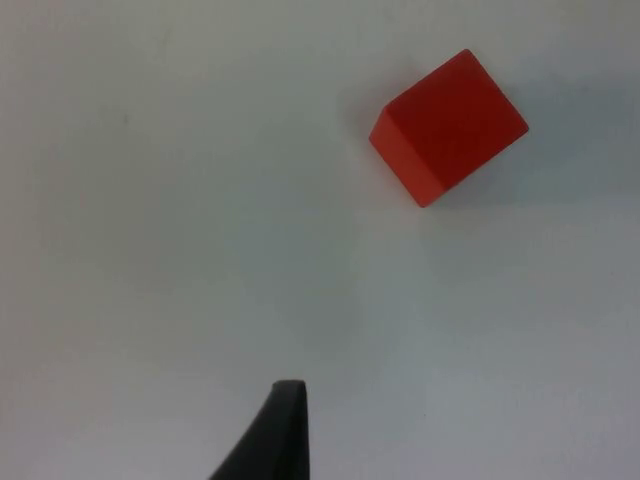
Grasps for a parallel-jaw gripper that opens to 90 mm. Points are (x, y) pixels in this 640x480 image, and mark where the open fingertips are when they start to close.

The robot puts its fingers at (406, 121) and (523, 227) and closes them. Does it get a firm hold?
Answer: No

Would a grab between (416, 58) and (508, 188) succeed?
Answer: Yes

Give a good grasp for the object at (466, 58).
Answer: [[380, 87], [494, 194]]

